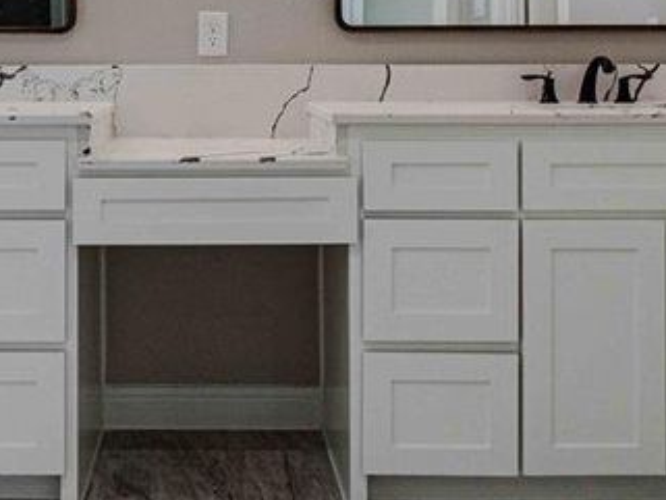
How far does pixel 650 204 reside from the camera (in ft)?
7.92

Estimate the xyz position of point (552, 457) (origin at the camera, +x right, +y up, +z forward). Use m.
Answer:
(0.45, -0.43, 2.45)

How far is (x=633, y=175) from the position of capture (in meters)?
2.41

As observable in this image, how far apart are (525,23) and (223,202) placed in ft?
3.53

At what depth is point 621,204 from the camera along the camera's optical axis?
2.41 metres

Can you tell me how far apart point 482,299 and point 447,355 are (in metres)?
0.14

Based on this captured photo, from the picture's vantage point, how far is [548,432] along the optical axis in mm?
2442

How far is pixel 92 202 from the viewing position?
2244 millimetres

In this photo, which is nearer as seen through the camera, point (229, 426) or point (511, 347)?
point (511, 347)

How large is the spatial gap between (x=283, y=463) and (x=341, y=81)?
3.21 ft

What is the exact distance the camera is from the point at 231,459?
9.09 feet

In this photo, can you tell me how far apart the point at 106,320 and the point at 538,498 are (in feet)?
3.79

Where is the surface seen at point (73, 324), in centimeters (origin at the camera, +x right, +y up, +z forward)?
(-55, -16, 228)

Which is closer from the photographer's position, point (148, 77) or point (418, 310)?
point (418, 310)

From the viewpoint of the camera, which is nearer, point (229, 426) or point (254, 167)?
point (254, 167)

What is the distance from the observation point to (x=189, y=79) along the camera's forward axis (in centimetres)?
282

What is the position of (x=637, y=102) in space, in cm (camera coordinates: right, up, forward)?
(77, 39, 293)

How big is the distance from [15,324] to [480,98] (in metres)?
1.35

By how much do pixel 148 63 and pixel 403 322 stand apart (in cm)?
99

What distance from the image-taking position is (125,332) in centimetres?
293

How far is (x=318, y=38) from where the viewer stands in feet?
9.43
